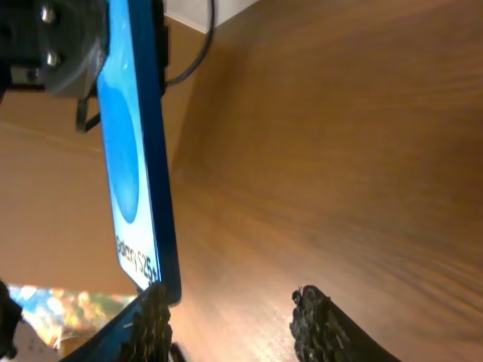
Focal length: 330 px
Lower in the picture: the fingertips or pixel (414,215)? The fingertips are lower in the picture.
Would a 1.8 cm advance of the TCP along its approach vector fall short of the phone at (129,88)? yes
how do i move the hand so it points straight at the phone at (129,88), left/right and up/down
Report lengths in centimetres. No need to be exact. Roughly 4 cm left and 5 cm up.
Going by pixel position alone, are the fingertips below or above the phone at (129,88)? In the image, the fingertips are below the phone at (129,88).
